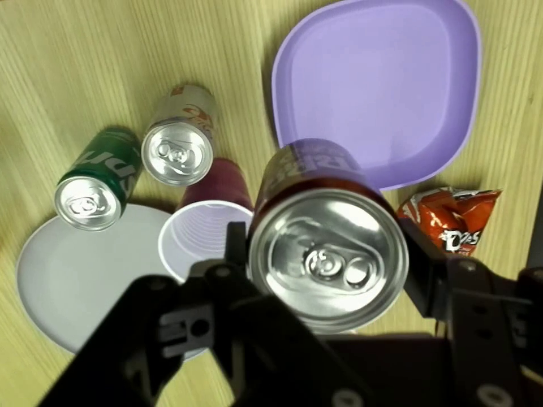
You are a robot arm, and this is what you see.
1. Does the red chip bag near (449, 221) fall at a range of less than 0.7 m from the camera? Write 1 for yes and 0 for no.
1
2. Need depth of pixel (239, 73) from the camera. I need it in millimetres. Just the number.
391
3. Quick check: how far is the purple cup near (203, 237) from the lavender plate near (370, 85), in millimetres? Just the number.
217
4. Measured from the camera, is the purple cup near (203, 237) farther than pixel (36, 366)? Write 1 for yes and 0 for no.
0
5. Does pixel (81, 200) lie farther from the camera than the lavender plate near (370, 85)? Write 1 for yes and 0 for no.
0
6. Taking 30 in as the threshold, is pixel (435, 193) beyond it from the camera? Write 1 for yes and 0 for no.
0
